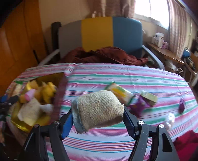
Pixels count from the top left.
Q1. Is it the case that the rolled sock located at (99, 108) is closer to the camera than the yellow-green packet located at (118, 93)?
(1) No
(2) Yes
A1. 2

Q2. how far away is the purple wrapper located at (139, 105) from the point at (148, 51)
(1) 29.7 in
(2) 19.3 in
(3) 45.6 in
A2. 1

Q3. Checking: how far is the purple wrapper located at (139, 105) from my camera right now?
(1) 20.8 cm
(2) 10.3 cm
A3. 1

